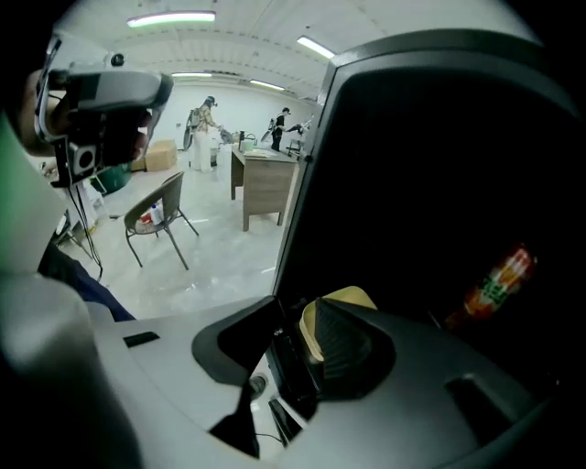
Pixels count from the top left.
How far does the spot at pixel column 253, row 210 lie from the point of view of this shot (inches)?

51.0 in

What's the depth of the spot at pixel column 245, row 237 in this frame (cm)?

137.0 cm

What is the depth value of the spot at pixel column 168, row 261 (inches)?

36.3 in

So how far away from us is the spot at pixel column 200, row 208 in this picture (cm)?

156.1 cm

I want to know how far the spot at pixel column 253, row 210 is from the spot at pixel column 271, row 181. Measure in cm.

32.5 cm

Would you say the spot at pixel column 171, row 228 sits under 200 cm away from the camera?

yes

